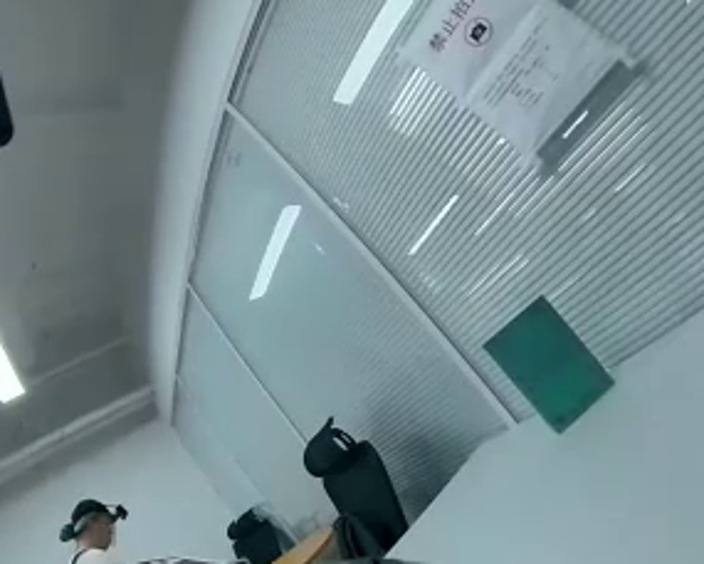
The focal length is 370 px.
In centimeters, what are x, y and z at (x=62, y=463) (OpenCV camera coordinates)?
(-312.4, 170.6, 312.6)

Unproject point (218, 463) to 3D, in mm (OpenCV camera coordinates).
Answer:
(-1271, 1610, 3079)

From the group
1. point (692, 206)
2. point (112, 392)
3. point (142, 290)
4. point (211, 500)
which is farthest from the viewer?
point (112, 392)

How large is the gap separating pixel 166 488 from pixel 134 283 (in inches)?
83.78

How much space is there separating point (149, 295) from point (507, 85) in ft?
9.41

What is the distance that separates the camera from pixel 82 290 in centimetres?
326.1

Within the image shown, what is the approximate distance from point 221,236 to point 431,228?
120.7 cm

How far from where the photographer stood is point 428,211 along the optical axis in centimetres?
109.5

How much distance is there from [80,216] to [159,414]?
89.56 inches

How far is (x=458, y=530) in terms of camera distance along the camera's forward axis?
616 mm

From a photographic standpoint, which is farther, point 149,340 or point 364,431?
point 149,340

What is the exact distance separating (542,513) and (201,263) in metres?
2.10

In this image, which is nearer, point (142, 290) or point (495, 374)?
point (495, 374)

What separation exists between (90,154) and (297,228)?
83.94 inches

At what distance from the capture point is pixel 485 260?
1.01m

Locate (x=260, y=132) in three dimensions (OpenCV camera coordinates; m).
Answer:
(-0.365, -0.607, 1.517)

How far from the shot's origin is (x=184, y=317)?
253.4cm

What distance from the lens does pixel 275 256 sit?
5.405 ft

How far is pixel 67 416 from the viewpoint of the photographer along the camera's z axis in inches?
136.90

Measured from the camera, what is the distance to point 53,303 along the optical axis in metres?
3.10

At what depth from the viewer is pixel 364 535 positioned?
1.06 meters

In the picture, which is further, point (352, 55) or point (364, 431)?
point (364, 431)

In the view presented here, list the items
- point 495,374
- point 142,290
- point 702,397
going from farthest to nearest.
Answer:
point 142,290, point 495,374, point 702,397
